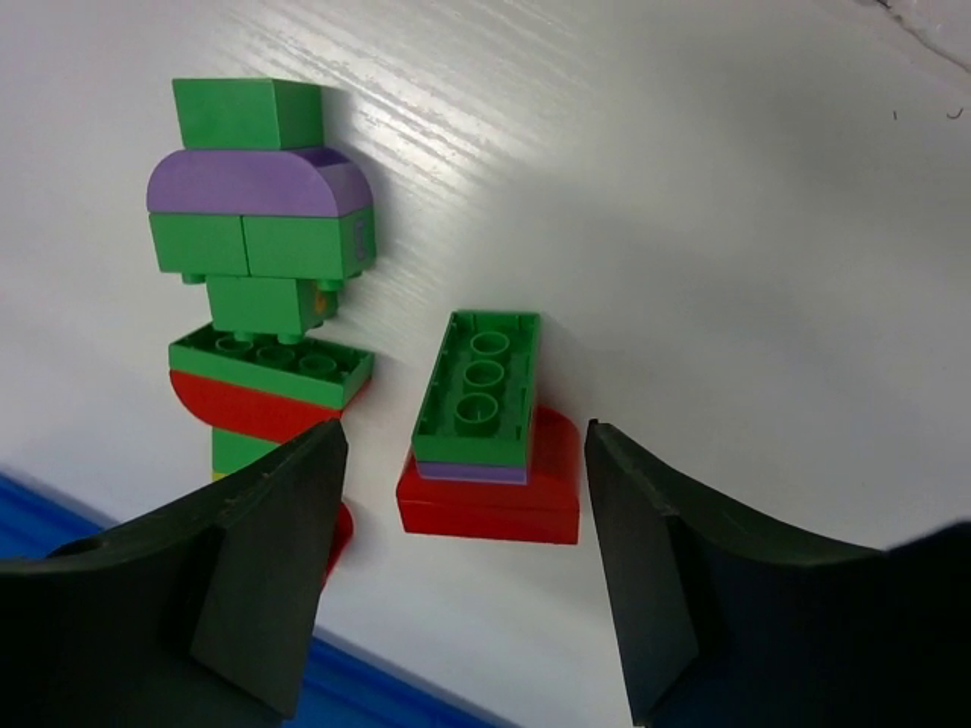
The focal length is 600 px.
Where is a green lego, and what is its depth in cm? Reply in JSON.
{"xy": [319, 372], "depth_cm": 20.8}
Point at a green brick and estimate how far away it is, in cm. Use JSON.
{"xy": [480, 398], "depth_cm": 17.8}
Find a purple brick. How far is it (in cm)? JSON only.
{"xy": [298, 182], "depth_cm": 17.6}
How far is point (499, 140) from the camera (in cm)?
19.1
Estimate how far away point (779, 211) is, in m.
0.186
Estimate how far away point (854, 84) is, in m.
0.170
